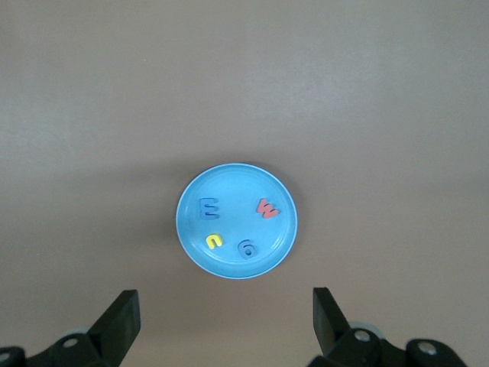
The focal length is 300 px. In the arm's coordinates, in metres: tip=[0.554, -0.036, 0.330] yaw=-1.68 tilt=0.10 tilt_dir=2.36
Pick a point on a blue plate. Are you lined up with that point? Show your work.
Blue plate: pixel (228, 267)
Where the gripper would land: (249, 183)
Gap right in the image ~ -0.037 m
Gap up in the image ~ -0.147 m
Image right, in the arm's axes = (cos(yaw), sin(yaw)) = (cos(-1.68), sin(-1.68)) = (-0.109, -0.994)
Image up, in the arm's axes = (-sin(yaw), cos(yaw)) = (0.994, -0.109)
Move = gap right * image right + gap up * image up = -0.037 * (-0.109, -0.994) + (-0.147) * (0.994, -0.109) = (-0.142, 0.053) m
New position = tip + move = (0.554, -0.036) + (-0.142, 0.053) = (0.412, 0.017) m
Distance to move = sqrt((-0.142)**2 + 0.053**2) = 0.152 m
Lined up (within 0.02 m)? 0.152 >= 0.02, so no
